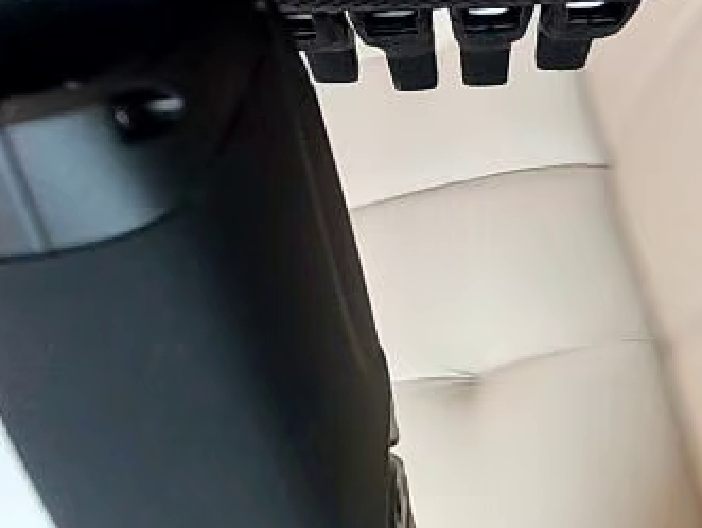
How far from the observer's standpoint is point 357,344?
0.074 metres

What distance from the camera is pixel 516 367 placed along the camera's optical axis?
2.023 feet

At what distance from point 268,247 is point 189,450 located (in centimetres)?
1.9

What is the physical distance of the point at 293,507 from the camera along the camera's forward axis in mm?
66

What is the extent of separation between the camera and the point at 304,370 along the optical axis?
0.211 feet

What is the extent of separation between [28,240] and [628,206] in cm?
58.2

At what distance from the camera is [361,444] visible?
0.241 feet

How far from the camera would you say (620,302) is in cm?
55.7

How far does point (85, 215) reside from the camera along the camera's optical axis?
5.1cm

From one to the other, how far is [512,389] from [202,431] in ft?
1.934

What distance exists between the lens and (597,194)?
588mm

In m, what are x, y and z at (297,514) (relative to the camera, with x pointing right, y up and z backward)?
(-0.005, -0.024, -0.067)

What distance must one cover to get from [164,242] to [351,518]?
38 millimetres

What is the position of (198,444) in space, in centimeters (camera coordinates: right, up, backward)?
(-1.3, -1.6, -6.1)

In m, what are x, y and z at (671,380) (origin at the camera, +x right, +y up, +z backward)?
(0.269, -0.098, -0.527)

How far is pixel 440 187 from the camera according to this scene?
69.9cm
